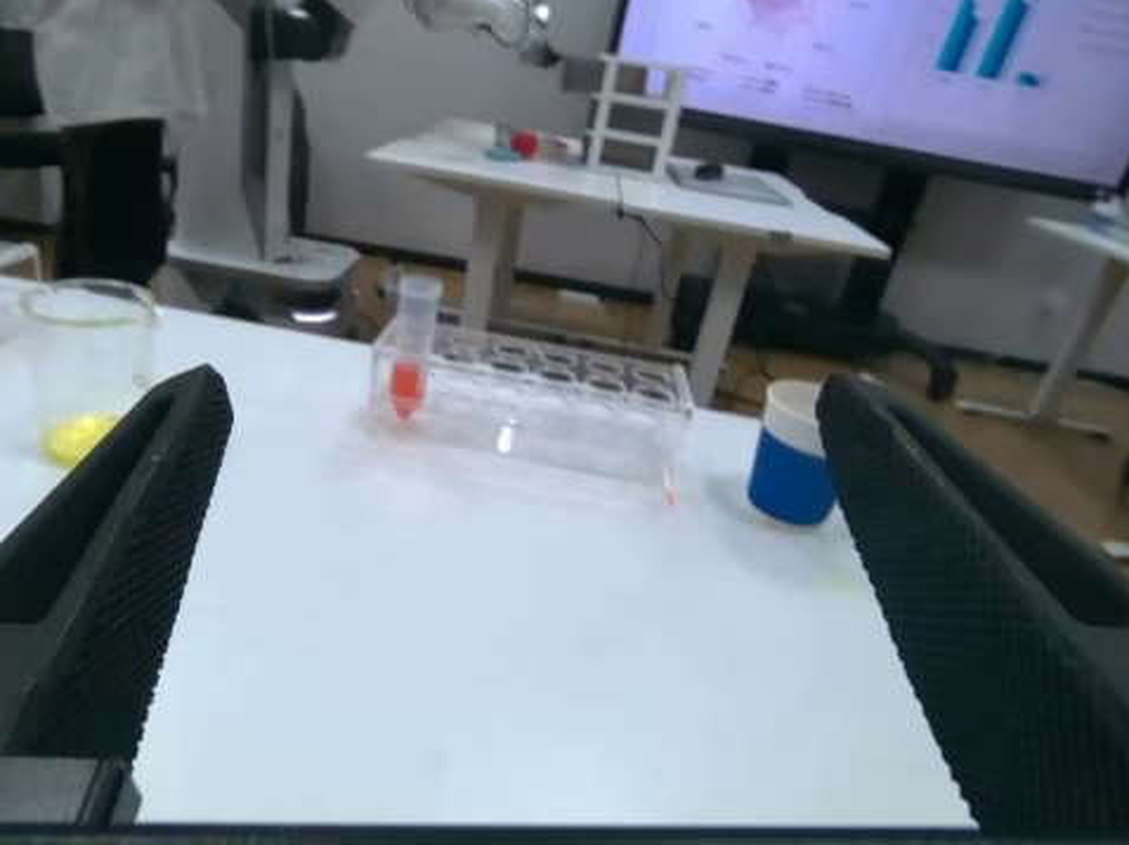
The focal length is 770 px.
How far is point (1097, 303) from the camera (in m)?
2.64
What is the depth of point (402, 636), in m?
0.42
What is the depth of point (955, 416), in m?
2.81
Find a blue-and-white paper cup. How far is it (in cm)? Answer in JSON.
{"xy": [790, 475], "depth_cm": 53.7}
